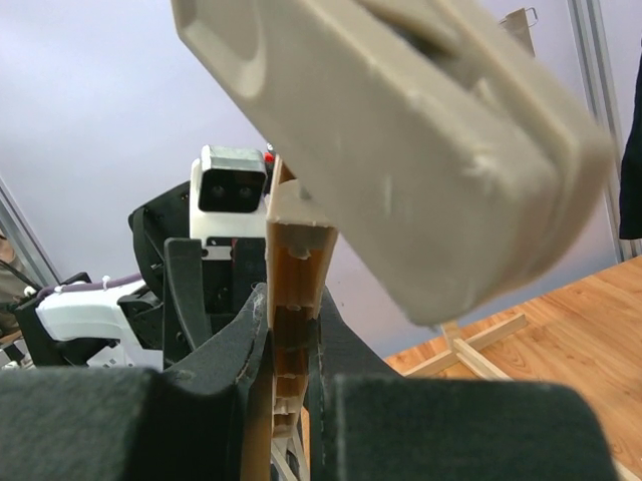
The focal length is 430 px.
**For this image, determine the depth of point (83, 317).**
Maybe 47 cm.

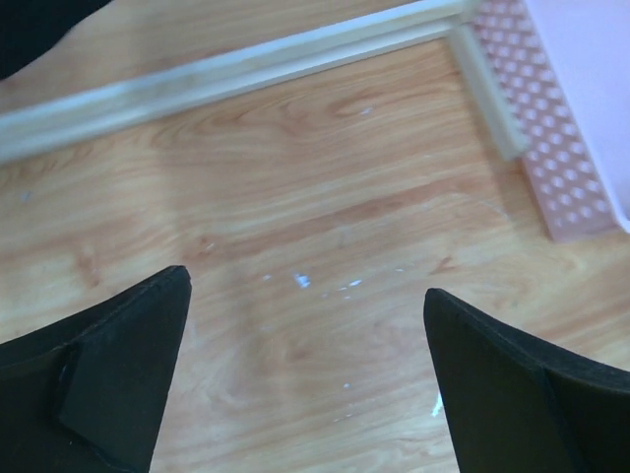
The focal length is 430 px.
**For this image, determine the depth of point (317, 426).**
Maybe 31 cm.

